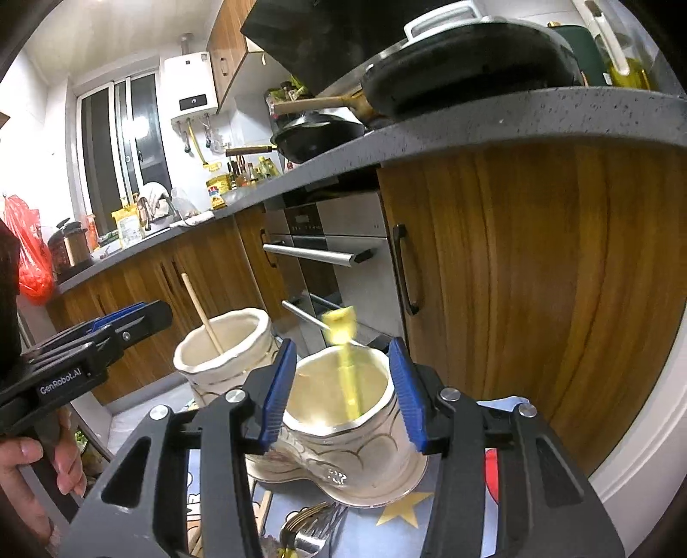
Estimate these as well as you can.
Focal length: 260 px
Prompt: Is the spot at pixel (191,280) or is the spot at pixel (135,183) the farther one from the camera?
Response: the spot at pixel (135,183)

Prompt: the spot at pixel (258,483) vs the spot at pixel (135,234), which is further away
Response: the spot at pixel (135,234)

Prompt: does the spot at pixel (345,343) sit closer to the lens than the spot at pixel (207,223) does
True or false?
Response: true

Prompt: I want to know how far the spot at pixel (469,195) is from the camera.
Response: ~270 millimeters

Prompt: If you measured straight from the spot at pixel (191,280) to the spot at pixel (135,183) with a ruler, what would you get?
Response: ~1057 millimeters

Prompt: In the actual world, the spot at pixel (135,234) is how far from the spot at pixel (258,483)?
Response: ~1759 millimeters

Prompt: Estimate how far the spot at pixel (207,223) lies from the spot at pixel (469,195) in the physical scene.
Response: ~1232 millimeters

